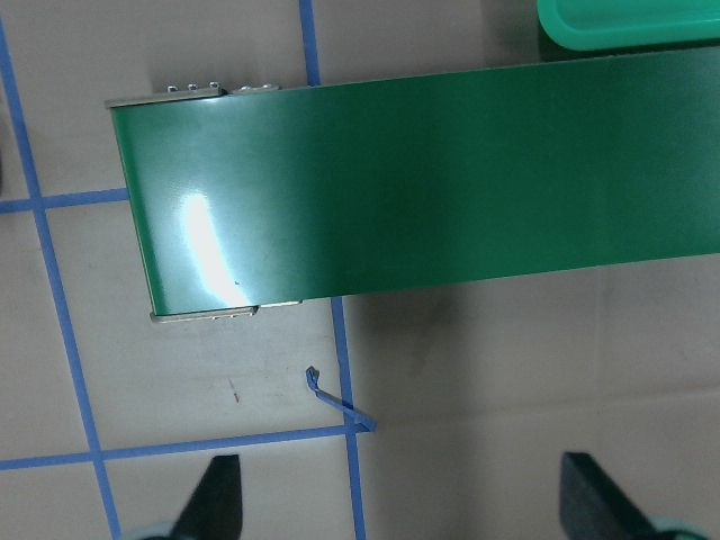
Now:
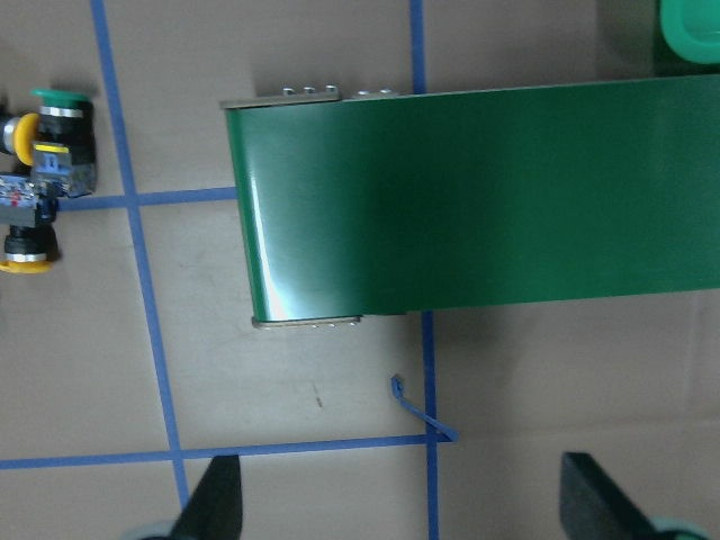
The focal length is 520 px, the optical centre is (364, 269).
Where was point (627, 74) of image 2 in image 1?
[513, 67]
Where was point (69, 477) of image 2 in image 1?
out of view
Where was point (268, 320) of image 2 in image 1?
[165, 313]
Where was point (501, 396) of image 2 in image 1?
[416, 384]
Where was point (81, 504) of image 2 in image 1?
[4, 510]
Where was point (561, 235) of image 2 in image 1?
[447, 221]
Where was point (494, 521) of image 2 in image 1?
[419, 509]
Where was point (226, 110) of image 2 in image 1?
[111, 109]
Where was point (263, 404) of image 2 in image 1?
[181, 401]
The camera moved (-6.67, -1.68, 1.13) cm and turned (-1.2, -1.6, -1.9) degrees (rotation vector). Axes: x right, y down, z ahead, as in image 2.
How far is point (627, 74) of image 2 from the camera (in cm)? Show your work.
In image 1: (513, 67)
Lens distortion: small
With the camera's turn undone = (513, 67) rotated by (1.2, 1.6, 1.9) degrees = (537, 58)
Disparity in x = 537 - 627 = -90 px
Pixels from centre = 537 - 364 = 173 px
Depth = (focal length × move right - pixels from centre × move ahead) / disparity = (520 × (-6.67) - 173 × 1.13) / (-90) = (-3468.4 - 195.49) / (-90) = -3663.89 / (-90) = 40.7 cm
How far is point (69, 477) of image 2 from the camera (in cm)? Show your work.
In image 1: out of view, so can't triangulate
Depth ≈ 49.3 cm
